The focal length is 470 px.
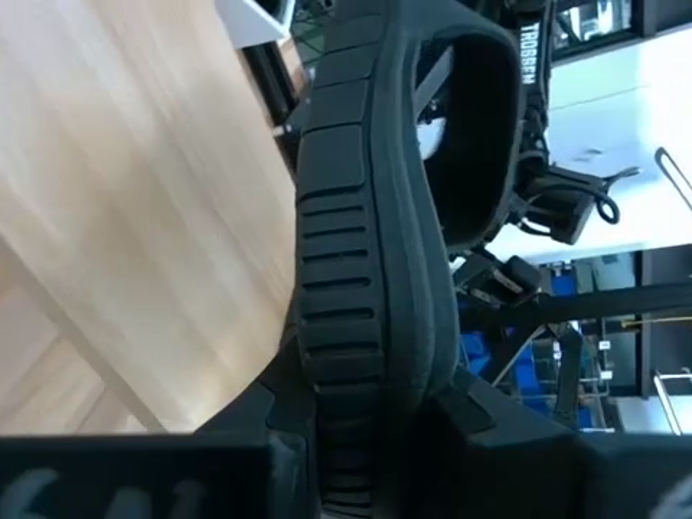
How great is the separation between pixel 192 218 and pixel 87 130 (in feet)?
0.205

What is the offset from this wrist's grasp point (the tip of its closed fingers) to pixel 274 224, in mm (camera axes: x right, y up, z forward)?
(-49, 43, 189)

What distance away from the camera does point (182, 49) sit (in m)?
0.234

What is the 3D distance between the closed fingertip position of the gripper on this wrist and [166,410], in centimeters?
11.5

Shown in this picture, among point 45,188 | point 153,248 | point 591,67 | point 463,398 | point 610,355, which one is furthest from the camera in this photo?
point 610,355

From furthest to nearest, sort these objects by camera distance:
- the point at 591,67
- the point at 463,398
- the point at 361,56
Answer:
the point at 591,67 → the point at 361,56 → the point at 463,398

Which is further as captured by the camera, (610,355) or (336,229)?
(610,355)

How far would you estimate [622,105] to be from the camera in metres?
4.826

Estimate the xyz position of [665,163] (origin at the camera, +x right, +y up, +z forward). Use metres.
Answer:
(3.073, 0.925, 4.692)

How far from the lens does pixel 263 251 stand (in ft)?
0.915

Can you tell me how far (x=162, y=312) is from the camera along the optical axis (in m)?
0.192

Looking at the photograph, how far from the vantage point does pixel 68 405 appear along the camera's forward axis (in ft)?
0.989

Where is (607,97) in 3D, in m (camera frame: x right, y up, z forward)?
(2.623, 1.632, 4.861)

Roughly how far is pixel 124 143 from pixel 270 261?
0.386ft

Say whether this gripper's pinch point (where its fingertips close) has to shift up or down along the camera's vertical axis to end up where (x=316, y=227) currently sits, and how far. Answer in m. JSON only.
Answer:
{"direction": "up", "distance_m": 0.026}

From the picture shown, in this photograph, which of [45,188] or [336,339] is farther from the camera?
[45,188]

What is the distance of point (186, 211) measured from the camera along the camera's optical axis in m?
0.217

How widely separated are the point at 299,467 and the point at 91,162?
161 mm

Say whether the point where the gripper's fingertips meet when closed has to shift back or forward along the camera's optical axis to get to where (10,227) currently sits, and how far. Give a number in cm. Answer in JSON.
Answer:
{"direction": "forward", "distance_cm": 2.7}

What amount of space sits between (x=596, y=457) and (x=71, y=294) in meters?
0.162

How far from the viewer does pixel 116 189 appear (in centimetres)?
17.9

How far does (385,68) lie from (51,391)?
310 mm

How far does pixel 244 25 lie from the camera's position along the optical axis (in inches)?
14.03

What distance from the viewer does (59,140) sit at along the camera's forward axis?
6.24 inches

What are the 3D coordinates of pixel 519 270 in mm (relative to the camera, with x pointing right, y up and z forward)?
(187, -12, 517)

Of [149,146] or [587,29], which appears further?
[587,29]

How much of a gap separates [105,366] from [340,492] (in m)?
0.123
